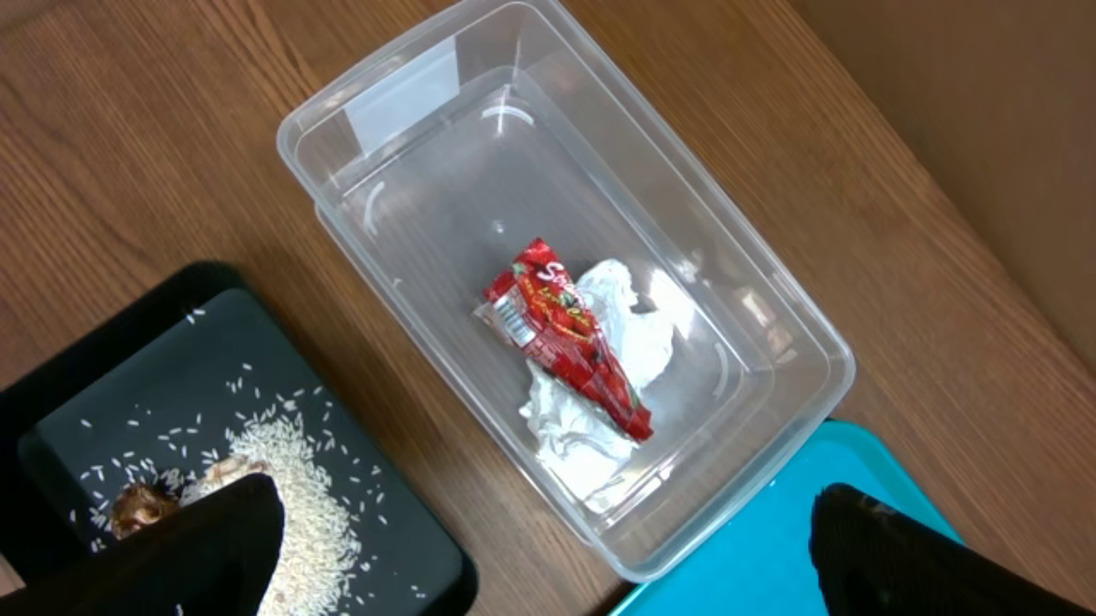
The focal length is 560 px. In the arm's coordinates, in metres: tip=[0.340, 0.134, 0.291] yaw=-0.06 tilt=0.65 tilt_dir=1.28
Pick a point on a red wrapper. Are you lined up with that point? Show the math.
Red wrapper: at (542, 317)
Where the gripper would land if lowered vertically: (473, 432)
Gap right in the image ≈ 0.036 m
Gap up in the image ≈ 0.071 m
Image right, in the arm's axes = (cos(yaw), sin(yaw)) = (cos(-0.06), sin(-0.06)) = (0.998, -0.060)
Image up, in the arm's axes = (-sin(yaw), cos(yaw)) = (0.060, 0.998)
Move = gap right × image right + gap up × image up = 0.036 × (0.998, -0.060) + 0.071 × (0.060, 0.998) = (0.040, 0.069) m
Goal = tip + move = (0.340, 0.134) + (0.040, 0.069) = (0.380, 0.203) m
Distance to move = √(0.040² + 0.069²) = 0.080 m
Lined up (within 0.02 m)? 0.080 ≥ 0.02, so no
